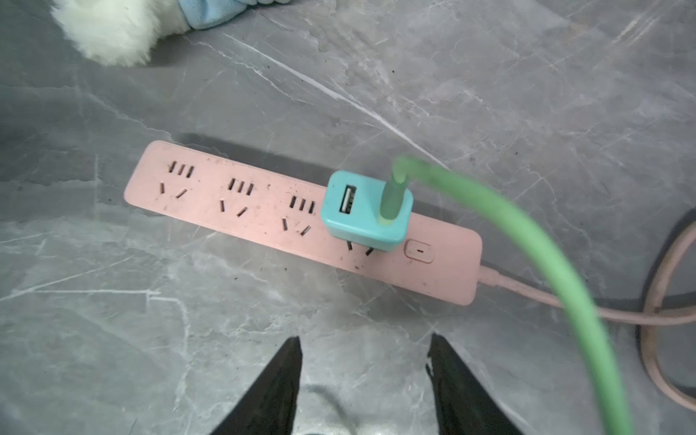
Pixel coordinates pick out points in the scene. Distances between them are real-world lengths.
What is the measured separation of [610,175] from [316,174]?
0.757 feet

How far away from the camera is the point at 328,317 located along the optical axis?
166mm

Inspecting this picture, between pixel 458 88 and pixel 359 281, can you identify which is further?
pixel 458 88

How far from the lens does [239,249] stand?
0.576ft

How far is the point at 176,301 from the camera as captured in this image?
6.59 inches

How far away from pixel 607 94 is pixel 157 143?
0.36m

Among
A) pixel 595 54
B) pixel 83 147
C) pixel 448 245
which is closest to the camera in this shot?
pixel 448 245

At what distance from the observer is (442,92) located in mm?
207

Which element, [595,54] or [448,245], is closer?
[448,245]

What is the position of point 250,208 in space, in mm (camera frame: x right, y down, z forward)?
(-68, -2, 152)

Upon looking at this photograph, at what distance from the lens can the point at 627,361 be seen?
162 millimetres

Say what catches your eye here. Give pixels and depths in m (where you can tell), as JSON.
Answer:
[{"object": "pink power strip", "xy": [301, 222], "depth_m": 0.151}, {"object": "teal USB adapter", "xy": [367, 210], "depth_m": 0.107}, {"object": "green cable", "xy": [526, 245]}]

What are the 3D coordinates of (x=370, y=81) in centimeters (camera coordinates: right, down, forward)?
(1.0, -10.4, 20.9)

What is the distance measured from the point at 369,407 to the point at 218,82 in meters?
0.26

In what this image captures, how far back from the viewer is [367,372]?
0.16m

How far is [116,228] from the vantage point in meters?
0.18

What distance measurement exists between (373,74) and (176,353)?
9.55 inches

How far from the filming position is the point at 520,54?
0.22m
